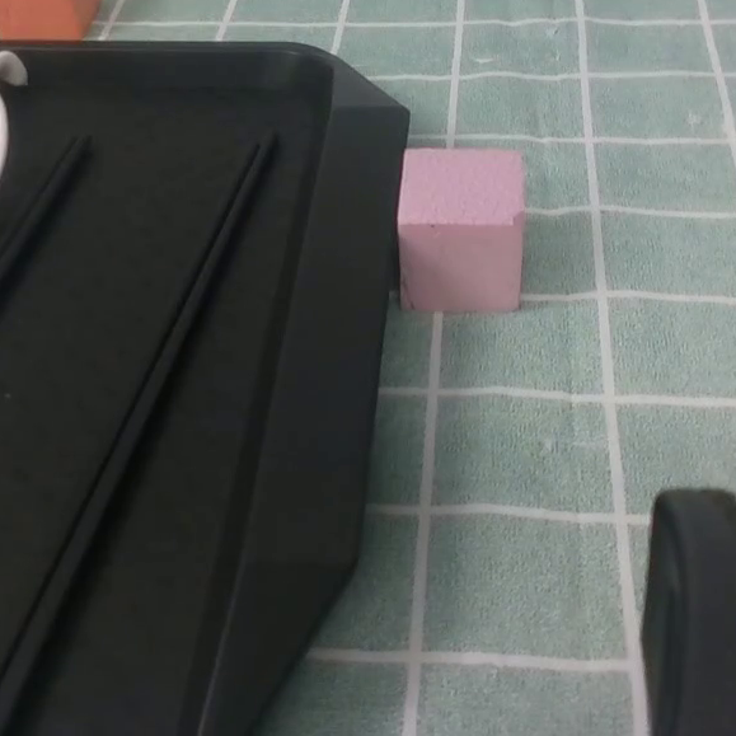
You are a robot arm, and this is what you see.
Prompt: Would a ruler show the small pale pink cube as wider than 1.8 inches? Answer yes or no.
Response: No.

Prompt: Estimate how far from the lens the small pale pink cube is. Give it in inches. Leave out the unit.
Response: 12

